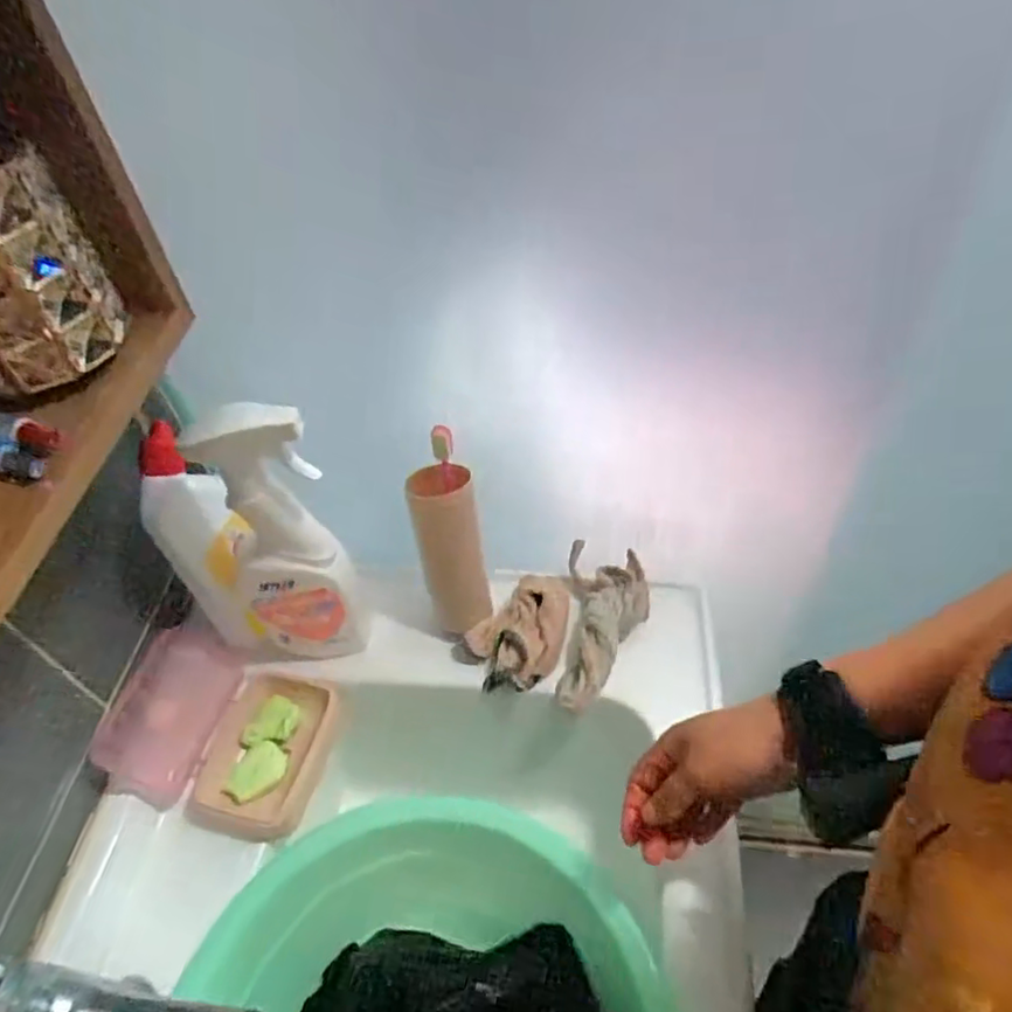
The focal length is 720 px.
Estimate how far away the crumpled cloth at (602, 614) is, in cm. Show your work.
Edges: (583, 539), (565, 707)
Real size ≈ 15.3 cm
Size in pixels = √((583 - 565)² + (707 - 539)²) = 169 px
Distance from the camera = focal length × real size / size in pixels = 720 × 15.3 / 169 = 65.2 cm
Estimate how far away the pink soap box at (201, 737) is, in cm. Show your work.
Edges: (119, 693), (318, 783)
Real size ≈ 18.1 cm
Size in pixels = √((318 - 119)² + (783 - 693)²) = 218 px
Distance from the camera = focal length × real size / size in pixels = 720 × 18.1 / 218 = 59.8 cm
